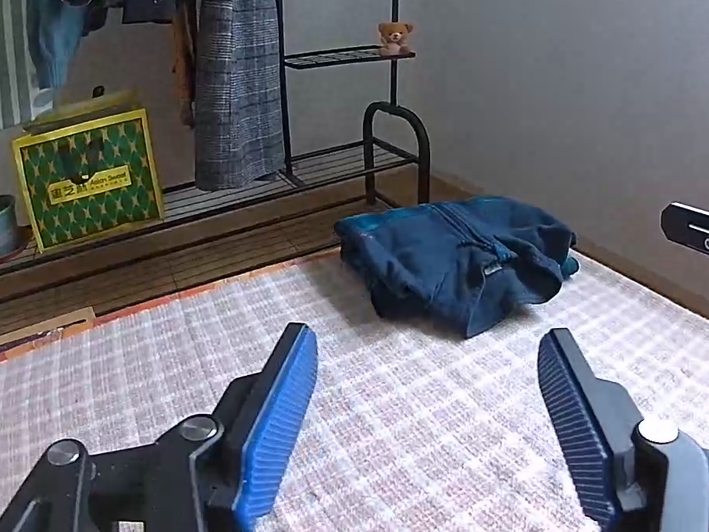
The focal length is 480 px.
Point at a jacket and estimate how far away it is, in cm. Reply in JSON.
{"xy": [461, 259], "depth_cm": 60.6}
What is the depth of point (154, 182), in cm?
93.4
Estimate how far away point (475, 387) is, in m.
0.477
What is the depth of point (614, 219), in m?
1.236
